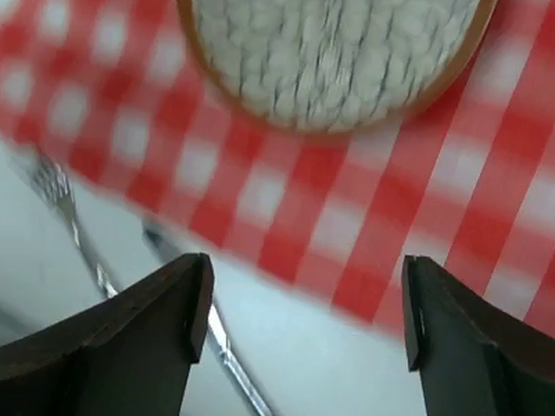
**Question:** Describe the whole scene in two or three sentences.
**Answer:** A red and white checkered cloth lies across a pale surface, with a round, brown-rimmed item with a bumpy whitish middle at the top of the view. A fork and another slim metal utensil lie at the lower left. Two dark gripper fingers reach in from the bottom corners, and the picture is rather blurry.

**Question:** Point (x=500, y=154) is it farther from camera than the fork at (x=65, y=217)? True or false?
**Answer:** False.

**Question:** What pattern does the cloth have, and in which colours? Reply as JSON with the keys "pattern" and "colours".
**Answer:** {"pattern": "checkered", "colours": ["red", "white"]}

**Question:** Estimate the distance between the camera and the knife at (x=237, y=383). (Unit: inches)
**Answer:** 16.1

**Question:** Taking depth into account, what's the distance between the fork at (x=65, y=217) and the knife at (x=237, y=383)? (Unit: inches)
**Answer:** 7.7

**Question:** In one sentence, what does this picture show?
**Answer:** A robot gripper's dark fingers are held above a white surface with metal cutlery, a checkered cloth and a round item with a brown rim.

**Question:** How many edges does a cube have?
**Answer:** Twelve edges

